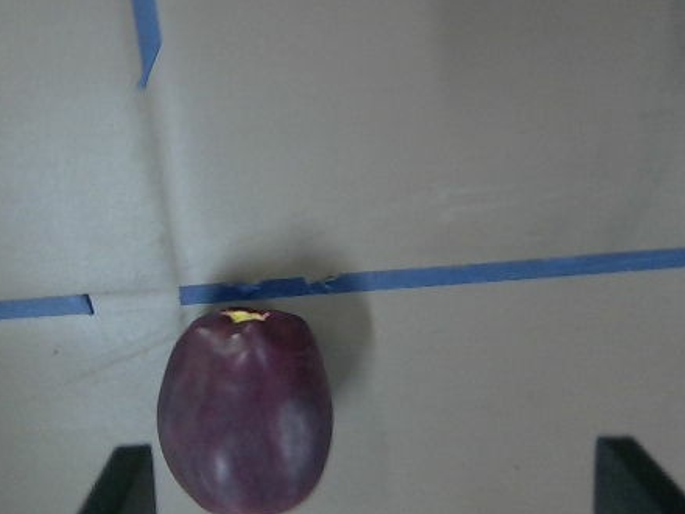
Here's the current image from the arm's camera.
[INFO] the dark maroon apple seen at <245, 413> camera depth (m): 0.287
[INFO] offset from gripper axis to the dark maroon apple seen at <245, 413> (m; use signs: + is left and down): [0.040, 0.042]
